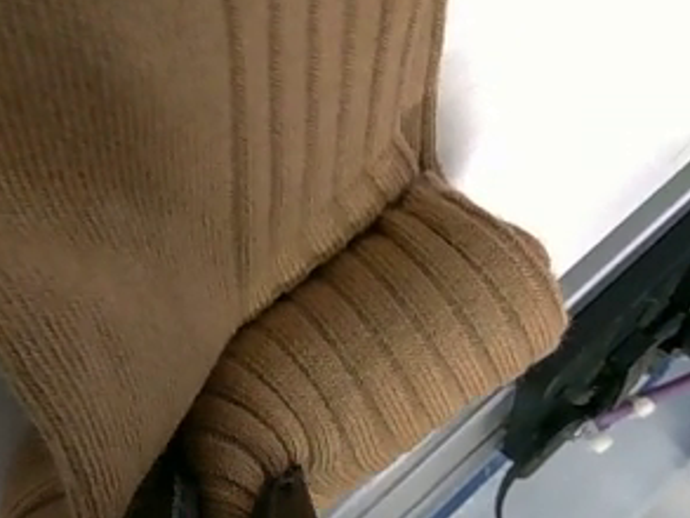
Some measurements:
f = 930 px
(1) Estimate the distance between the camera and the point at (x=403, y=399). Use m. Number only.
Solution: 0.140
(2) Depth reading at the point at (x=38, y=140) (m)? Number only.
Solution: 0.089
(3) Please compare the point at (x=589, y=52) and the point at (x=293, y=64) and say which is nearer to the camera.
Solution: point at (x=293, y=64)
